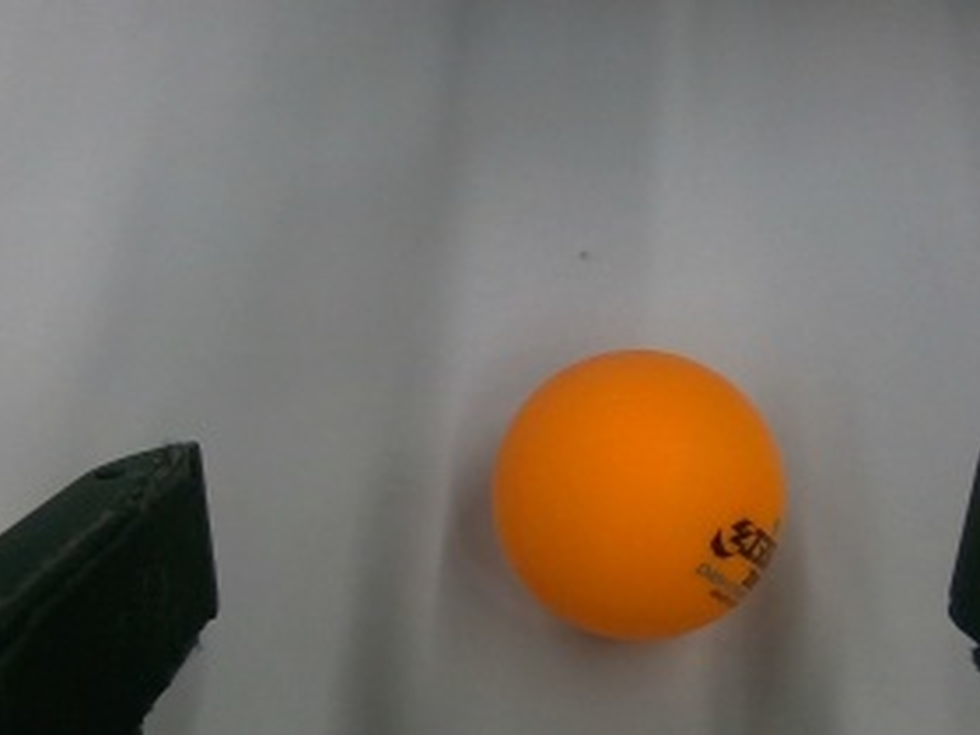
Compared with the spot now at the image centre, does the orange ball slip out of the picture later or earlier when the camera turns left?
Earlier.
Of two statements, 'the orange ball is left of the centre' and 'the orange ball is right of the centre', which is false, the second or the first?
The first.
